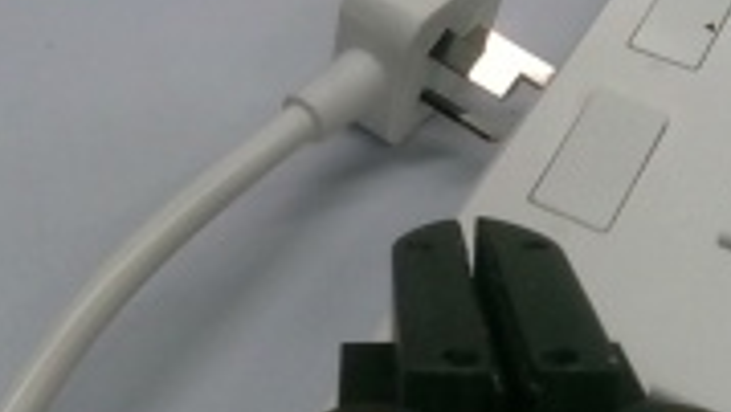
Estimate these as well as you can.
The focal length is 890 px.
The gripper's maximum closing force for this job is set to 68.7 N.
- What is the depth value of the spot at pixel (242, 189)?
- Approx. 152 millimetres.
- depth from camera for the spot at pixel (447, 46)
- Approx. 171 millimetres.
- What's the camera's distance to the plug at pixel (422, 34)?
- Approx. 164 millimetres.
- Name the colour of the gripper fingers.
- Black, or very dark.
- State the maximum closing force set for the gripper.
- The maximum closing force is set to 68.7 N.
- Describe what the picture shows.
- A black two-fingered gripper is near a white panel with rectangular outlines, beside a white plug with metal prongs and a cord on a bluish-grey surface.
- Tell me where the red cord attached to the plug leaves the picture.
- The cord is white, not red; it leaves at the lower left.
